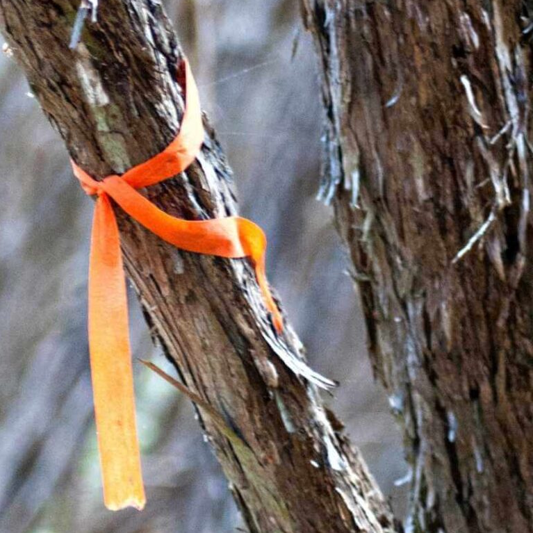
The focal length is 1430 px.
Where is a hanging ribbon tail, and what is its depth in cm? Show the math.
Location: (112, 365)
Opposite edges: (101, 194), (122, 508)
Span in the image = √((122 - 101)² + (508 - 194)²) = 315 px
Physical span ≈ 18.5 cm
Depth = focal length × physical span / span in the image = 1430 × 18.5 / 315 = 84.0 cm
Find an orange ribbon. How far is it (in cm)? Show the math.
Location: (114, 288)
Opposite edges: (107, 505), (185, 60)
Span in the image = √((185 - 107)² + (505 - 60)²) = 452 px
Physical span ≈ 26.4 cm
Depth = focal length × physical span / span in the image = 1430 × 26.4 / 452 = 83.5 cm
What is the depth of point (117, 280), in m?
0.834
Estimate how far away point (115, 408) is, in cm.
84.6
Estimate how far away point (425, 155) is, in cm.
95.2
